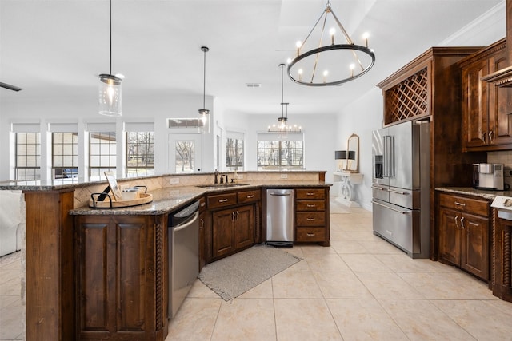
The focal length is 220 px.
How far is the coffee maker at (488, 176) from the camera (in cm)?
245.7
